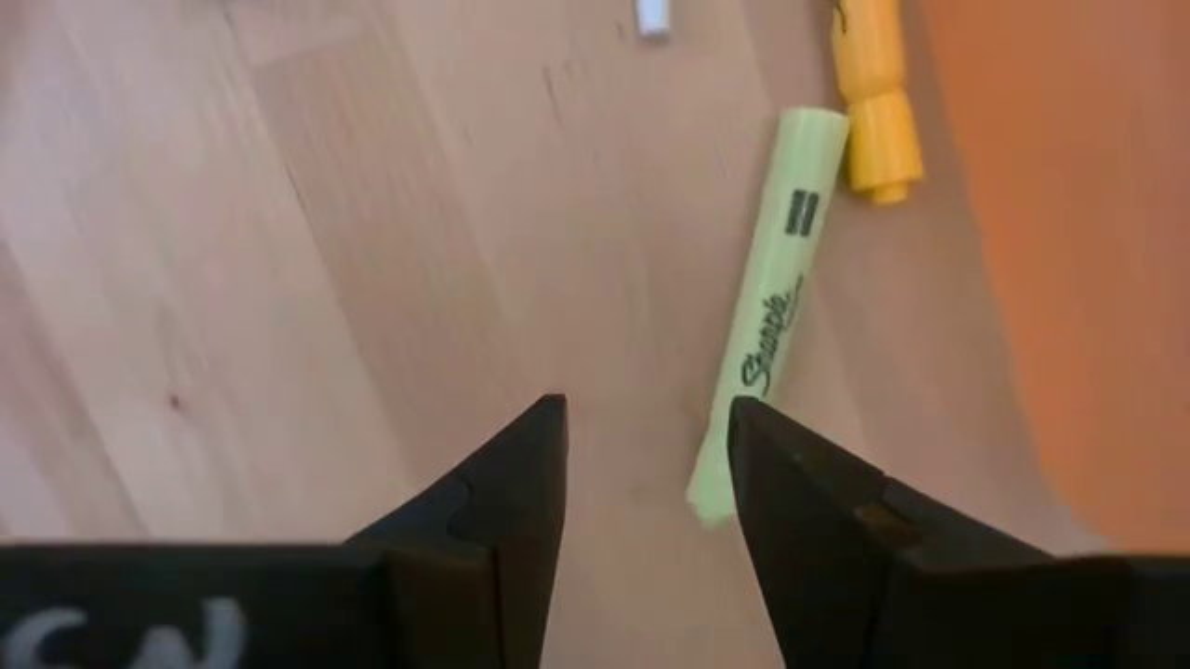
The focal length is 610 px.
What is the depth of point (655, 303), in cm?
18.4
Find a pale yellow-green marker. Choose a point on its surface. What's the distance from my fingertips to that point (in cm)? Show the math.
Where the fingertips would meet: at (656, 437), depth ≈ 10.9 cm
Pale yellow-green marker: at (811, 132), depth ≈ 15.9 cm
Forward = object depth - fingertip depth = 15.9 - 10.9 = 5.0 cm
Right of the fingertips ≈ 4.6 cm
Down from the fingertips ≈ -7.1 cm
Distance = √(forward² + right² + down²) = √(5.0² + 4.6² + (-7.1)²) = 9.8 cm
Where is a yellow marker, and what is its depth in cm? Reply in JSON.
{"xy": [885, 168], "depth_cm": 16.0}
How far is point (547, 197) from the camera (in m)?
0.181
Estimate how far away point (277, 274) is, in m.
0.188
